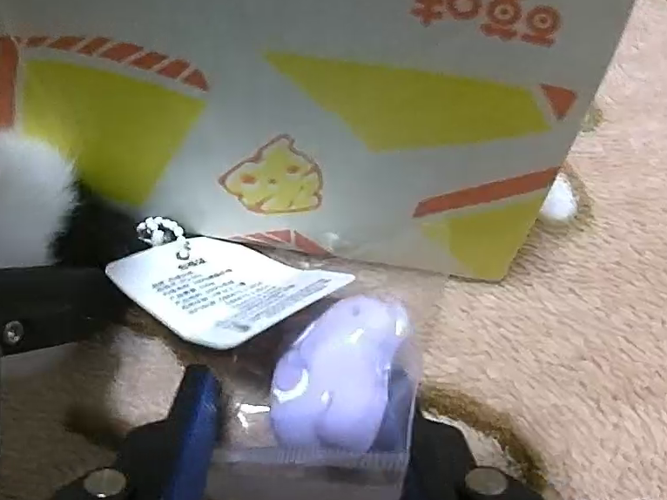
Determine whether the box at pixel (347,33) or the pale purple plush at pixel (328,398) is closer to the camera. the box
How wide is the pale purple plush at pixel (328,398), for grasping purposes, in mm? around 24 mm
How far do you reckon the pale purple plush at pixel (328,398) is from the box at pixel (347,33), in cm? around 6.8 cm
